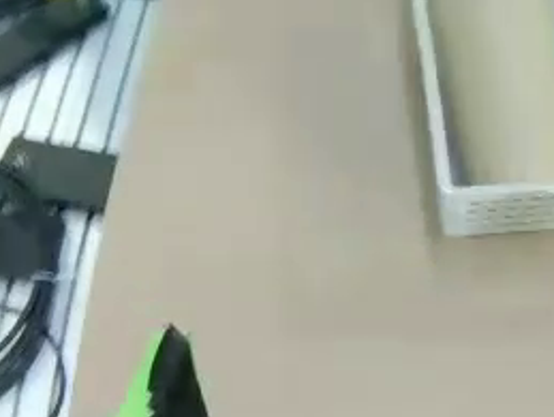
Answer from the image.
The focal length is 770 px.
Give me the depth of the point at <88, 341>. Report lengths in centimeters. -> 44.6cm
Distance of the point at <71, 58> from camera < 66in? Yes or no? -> yes
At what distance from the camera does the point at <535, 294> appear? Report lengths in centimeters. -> 43.8cm
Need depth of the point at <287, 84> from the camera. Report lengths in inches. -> 21.1in
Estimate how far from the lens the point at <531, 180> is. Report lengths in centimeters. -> 41.2cm
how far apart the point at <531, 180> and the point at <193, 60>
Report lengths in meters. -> 0.264m
